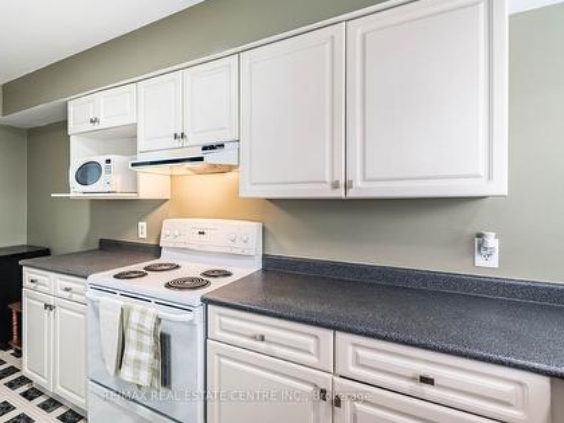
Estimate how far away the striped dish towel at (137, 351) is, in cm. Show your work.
Opposite edges: (143, 306), (139, 386)
Physical size ≈ 37.4 cm
Size in pixels = √((143 − 139)² + (386 − 306)²) = 80 px
Focal length ≈ 340 px
Depth = focal length × physical size / size in pixels = 340 × 37.4 / 80 = 158.9 cm
